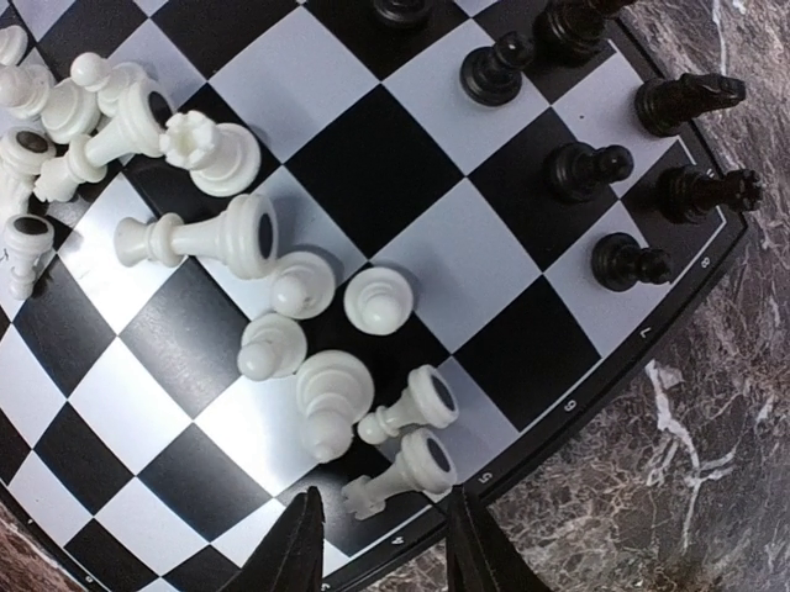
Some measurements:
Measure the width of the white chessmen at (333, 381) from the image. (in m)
0.017 metres

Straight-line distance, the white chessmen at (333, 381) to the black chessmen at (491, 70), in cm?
8.0 centimetres

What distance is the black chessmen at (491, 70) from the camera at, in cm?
8.5 centimetres

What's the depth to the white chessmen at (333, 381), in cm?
9.5 centimetres

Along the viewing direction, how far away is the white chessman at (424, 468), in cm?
9.3 centimetres

